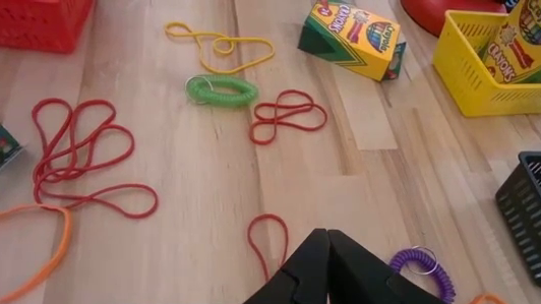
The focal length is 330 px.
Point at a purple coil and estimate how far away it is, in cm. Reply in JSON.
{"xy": [422, 269], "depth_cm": 25.4}
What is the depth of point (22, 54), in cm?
27.5
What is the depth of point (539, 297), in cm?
26.6
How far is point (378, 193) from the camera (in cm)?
28.3
